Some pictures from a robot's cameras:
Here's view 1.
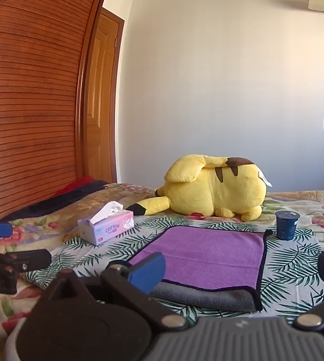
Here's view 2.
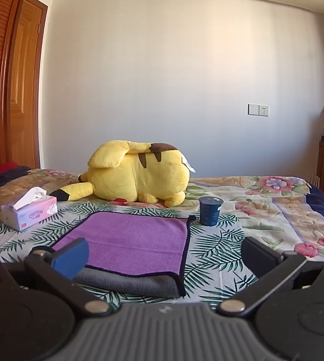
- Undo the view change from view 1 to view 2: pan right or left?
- Left
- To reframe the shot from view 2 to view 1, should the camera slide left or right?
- Left
